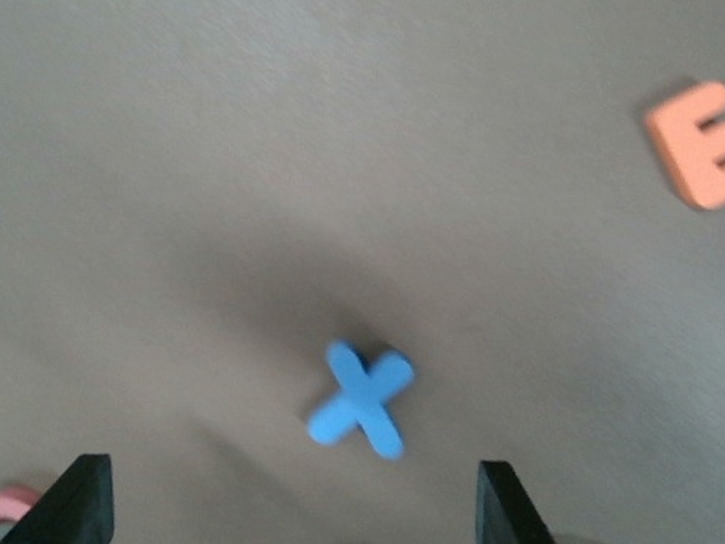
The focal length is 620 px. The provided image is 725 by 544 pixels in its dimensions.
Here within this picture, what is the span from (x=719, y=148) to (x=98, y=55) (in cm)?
18.3

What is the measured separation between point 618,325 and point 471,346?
45 millimetres

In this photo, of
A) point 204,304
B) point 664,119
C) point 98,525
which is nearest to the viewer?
point 98,525

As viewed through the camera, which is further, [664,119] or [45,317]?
[45,317]

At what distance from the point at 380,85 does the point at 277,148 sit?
0.04 metres

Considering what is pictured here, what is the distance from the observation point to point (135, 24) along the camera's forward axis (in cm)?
18.3

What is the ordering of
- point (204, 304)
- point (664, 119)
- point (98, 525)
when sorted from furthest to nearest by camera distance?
point (204, 304)
point (664, 119)
point (98, 525)

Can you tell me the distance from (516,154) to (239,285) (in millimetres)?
93

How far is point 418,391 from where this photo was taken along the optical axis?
197mm

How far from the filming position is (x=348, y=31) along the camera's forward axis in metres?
0.18

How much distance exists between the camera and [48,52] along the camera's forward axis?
18.5 centimetres

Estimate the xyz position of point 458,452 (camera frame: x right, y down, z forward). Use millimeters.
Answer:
(30, 57, 199)

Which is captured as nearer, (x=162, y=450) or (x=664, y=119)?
(x=664, y=119)

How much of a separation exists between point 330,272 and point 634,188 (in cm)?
9.4

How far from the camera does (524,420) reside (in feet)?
0.65

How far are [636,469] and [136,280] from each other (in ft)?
0.55

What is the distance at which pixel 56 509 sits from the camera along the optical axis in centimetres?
12.1

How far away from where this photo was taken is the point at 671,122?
0.572 feet

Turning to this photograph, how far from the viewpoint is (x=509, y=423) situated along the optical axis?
19.7 cm

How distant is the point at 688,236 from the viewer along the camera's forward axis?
186 mm

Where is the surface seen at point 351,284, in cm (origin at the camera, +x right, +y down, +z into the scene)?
(-0.4, 0.4, 19.2)

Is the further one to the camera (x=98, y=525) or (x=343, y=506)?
(x=343, y=506)

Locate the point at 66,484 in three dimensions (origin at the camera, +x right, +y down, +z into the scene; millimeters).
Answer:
(-63, 45, 130)
